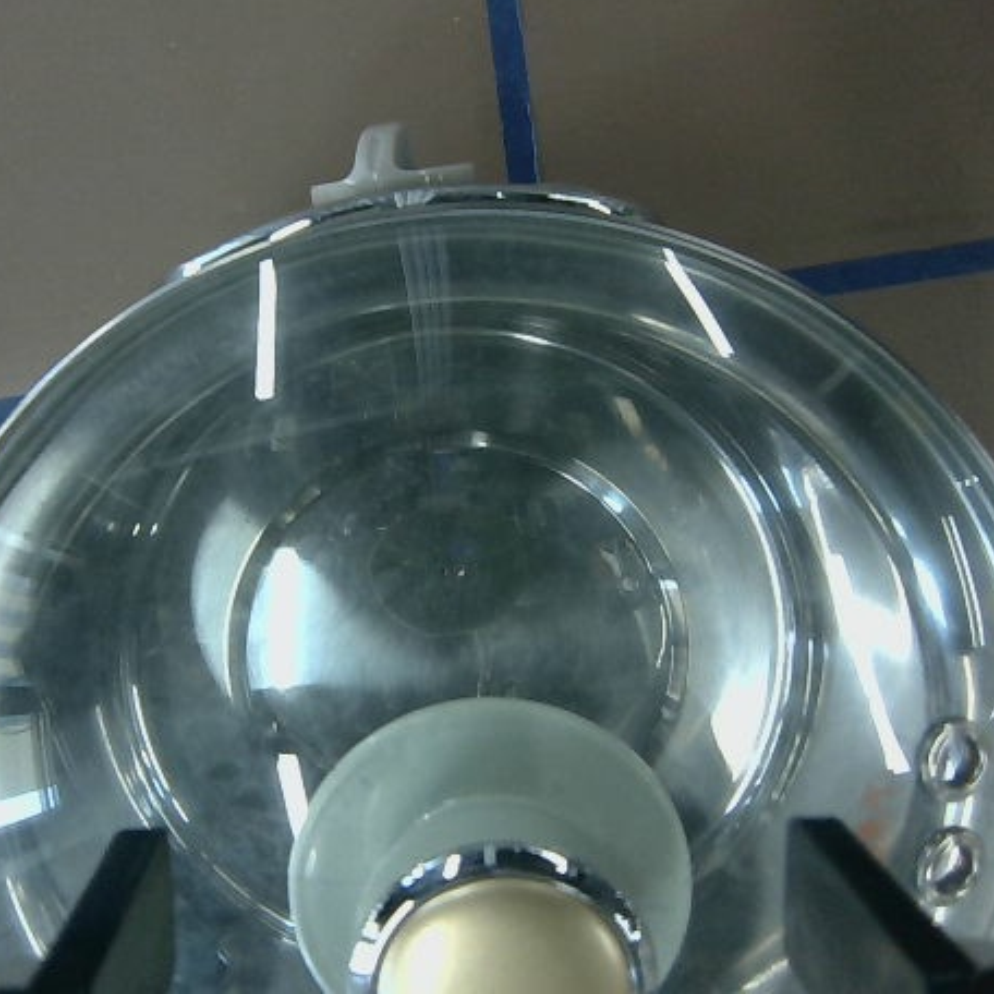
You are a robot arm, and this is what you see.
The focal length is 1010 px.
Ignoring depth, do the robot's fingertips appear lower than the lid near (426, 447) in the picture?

yes

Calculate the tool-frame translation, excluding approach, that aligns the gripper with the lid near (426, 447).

0.5 cm to the left; 5.6 cm up

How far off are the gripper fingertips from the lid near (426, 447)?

11.3 cm

